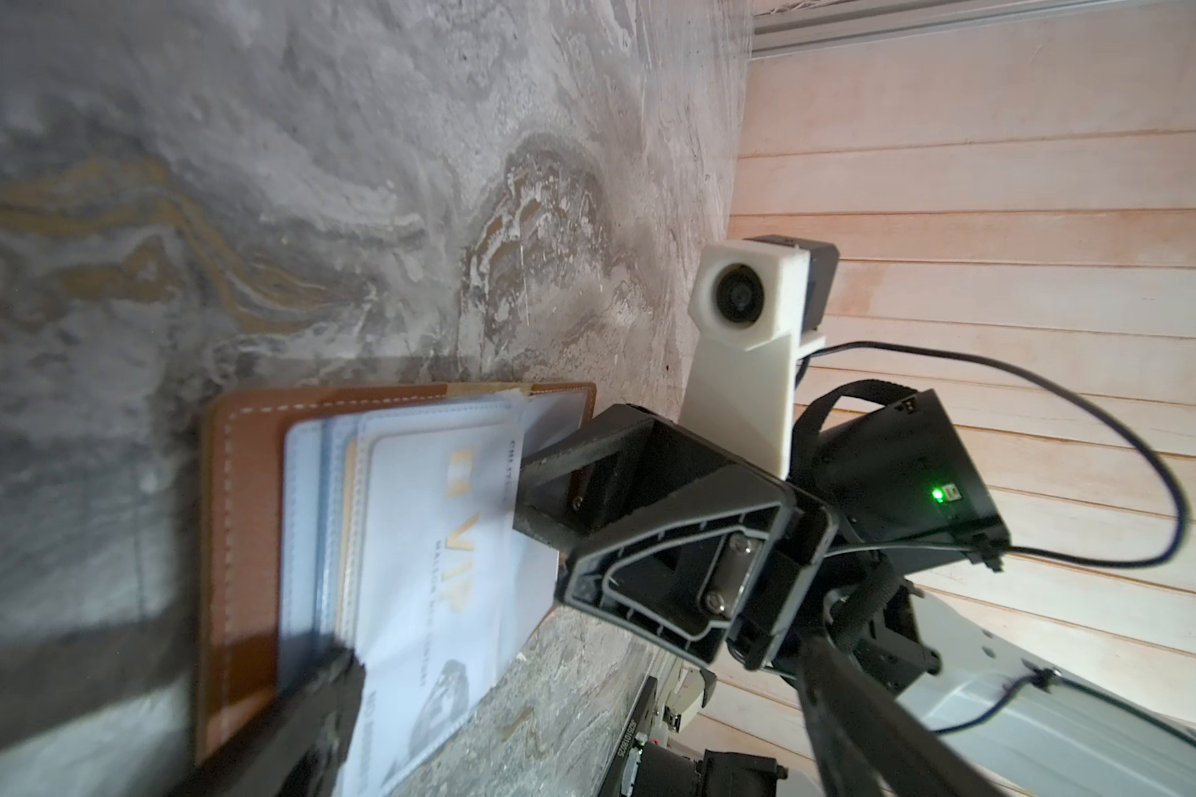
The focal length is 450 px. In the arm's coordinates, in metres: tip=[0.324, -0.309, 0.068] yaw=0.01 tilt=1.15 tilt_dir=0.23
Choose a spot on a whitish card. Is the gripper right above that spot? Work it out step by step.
Whitish card: at (434, 552)
Going straight down, the gripper lands at: (412, 610)
Offset right in the image ≈ 0.008 m
Offset up in the image ≈ 0.011 m
Image right, in the arm's axes = (cos(yaw), sin(yaw)) = (cos(0.01), sin(0.01)) = (1.000, 0.010)
Image up, in the arm's axes = (-sin(yaw), cos(yaw)) = (-0.010, 1.000)
Move = offset right × image right + offset up × image up = 0.008 × (1.000, 0.010) + 0.011 × (-0.010, 1.000) = (0.008, 0.011) m
Goal = tip + move = (0.324, -0.309) + (0.008, 0.011) = (0.332, -0.298) m
Distance to move = √(0.008² + 0.011²) = 0.014 m
Lined up (within 0.02 m)? 0.014 < 0.02, so yes
